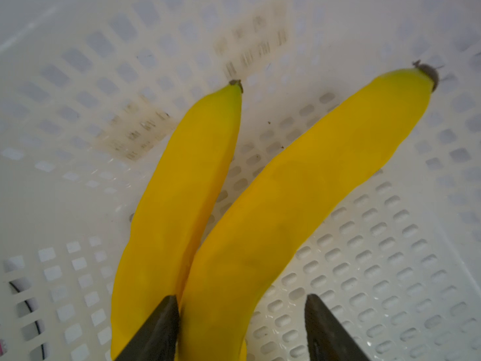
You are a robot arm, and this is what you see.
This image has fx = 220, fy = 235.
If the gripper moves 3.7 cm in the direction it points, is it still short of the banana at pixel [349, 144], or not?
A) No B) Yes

A

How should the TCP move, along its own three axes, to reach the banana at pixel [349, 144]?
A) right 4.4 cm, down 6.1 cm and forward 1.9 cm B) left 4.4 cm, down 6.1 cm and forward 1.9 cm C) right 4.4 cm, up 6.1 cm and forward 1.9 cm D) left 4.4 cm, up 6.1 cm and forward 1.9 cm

C

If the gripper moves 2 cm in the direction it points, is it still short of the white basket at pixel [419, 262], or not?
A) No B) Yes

B

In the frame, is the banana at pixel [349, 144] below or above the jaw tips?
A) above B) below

A

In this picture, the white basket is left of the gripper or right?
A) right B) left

A

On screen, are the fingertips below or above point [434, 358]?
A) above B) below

A

